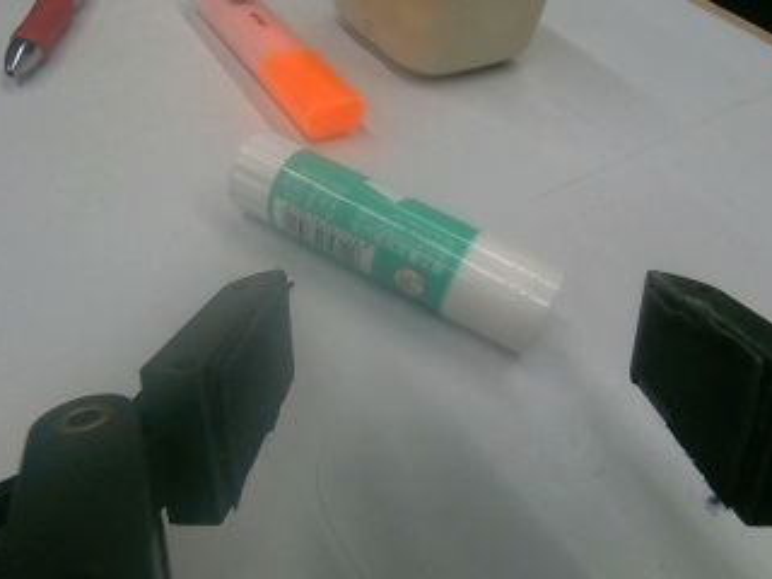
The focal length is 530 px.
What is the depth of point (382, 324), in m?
0.147
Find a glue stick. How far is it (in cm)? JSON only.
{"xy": [394, 240], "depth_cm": 13.8}
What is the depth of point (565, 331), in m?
0.158
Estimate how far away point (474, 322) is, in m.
0.140
